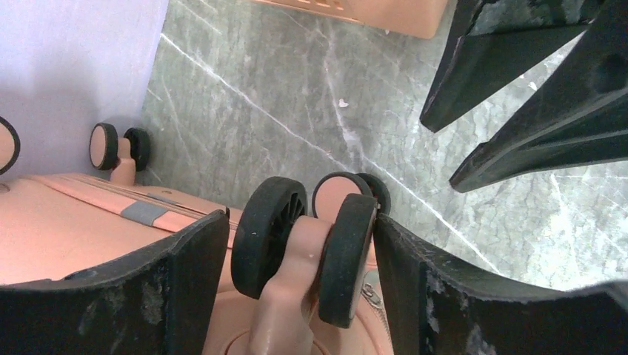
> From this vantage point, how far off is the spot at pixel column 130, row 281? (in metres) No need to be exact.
0.07 m.
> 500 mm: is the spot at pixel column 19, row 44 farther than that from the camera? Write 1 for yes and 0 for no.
0
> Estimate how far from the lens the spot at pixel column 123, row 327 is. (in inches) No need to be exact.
3 in.
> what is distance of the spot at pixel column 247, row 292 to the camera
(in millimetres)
126 mm.
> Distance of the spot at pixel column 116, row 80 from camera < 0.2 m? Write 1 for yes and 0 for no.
0
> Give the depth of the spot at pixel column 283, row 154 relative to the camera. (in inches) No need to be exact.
13 in.
